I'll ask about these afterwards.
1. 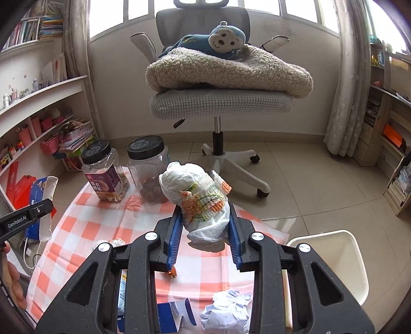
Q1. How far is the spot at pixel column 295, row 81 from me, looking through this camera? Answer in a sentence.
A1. The estimated depth of the spot at pixel column 295, row 81 from the camera is 385 millimeters.

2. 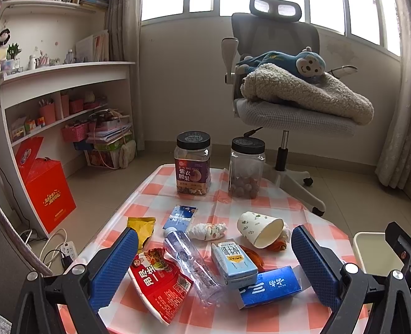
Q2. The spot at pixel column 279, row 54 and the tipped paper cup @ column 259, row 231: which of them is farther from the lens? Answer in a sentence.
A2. Given the spot at pixel column 279, row 54 and the tipped paper cup @ column 259, row 231, the farther one from the lens is the spot at pixel column 279, row 54.

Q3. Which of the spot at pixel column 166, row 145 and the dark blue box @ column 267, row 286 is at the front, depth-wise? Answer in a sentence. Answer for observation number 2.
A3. Between the spot at pixel column 166, row 145 and the dark blue box @ column 267, row 286, the one that comes first in depth is the dark blue box @ column 267, row 286.

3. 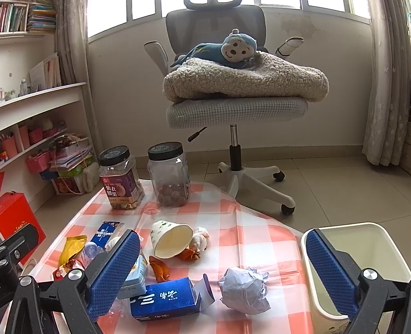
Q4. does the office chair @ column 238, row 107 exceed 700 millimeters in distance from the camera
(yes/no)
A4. no

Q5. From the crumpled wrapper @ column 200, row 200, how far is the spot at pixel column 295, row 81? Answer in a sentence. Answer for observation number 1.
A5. The vector from the crumpled wrapper @ column 200, row 200 to the spot at pixel column 295, row 81 has a length of 498 millimeters.

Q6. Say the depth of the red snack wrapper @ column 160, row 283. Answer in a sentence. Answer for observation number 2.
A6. The z-distance from the camera to the red snack wrapper @ column 160, row 283 is 267 millimeters.

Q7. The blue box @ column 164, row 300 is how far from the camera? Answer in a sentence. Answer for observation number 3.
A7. The blue box @ column 164, row 300 has a depth from the camera of 255 millimeters.

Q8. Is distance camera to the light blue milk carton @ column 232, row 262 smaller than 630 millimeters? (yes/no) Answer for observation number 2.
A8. yes

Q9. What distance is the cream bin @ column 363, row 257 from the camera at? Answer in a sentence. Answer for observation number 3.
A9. Looking through the camera, the cream bin @ column 363, row 257 is about 363 millimeters away.

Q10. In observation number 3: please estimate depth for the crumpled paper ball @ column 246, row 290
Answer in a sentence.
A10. The distance between the lens and the crumpled paper ball @ column 246, row 290 is 234 millimeters.

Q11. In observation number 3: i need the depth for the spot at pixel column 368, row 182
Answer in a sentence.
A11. The spot at pixel column 368, row 182 sits 947 millimeters from the camera.

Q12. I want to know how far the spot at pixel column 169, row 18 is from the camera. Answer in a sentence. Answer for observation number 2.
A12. The camera is separated from the spot at pixel column 169, row 18 by 1093 millimeters.

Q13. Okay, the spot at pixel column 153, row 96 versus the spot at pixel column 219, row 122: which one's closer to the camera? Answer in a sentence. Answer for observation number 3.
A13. In the comparison between the spot at pixel column 153, row 96 and the spot at pixel column 219, row 122, the closer to the camera is the spot at pixel column 219, row 122.

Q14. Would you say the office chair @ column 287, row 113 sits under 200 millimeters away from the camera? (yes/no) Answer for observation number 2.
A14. no

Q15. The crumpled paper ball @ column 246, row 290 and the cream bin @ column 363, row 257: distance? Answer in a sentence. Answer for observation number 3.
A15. The distance of the crumpled paper ball @ column 246, row 290 from the cream bin @ column 363, row 257 is about 371 millimeters.

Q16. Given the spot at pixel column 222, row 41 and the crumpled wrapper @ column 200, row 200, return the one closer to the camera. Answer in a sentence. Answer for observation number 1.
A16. Out of the spot at pixel column 222, row 41 and the crumpled wrapper @ column 200, row 200, closest to the camera is the crumpled wrapper @ column 200, row 200.

